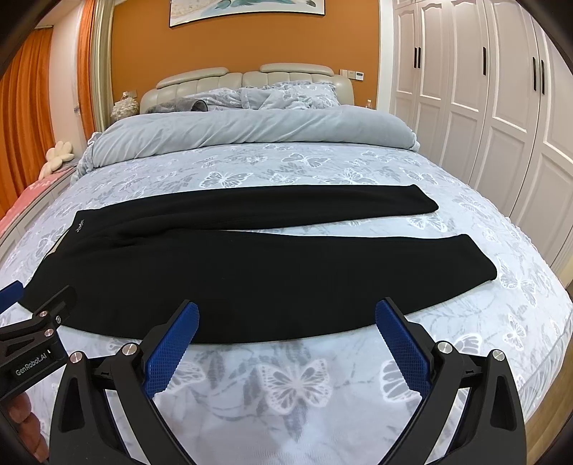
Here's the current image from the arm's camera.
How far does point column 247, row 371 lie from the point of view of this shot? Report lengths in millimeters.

Looks like 187 millimeters.

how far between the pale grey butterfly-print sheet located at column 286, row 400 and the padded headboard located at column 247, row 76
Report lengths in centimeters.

Around 199 centimeters, point to point.

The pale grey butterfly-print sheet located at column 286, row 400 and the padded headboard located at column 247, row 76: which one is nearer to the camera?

The pale grey butterfly-print sheet is closer to the camera.

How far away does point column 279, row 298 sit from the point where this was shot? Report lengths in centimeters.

I'd estimate 25 centimeters.

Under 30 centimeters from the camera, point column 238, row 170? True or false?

false

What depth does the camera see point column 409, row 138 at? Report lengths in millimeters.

The camera is 835 millimeters from point column 409, row 138.

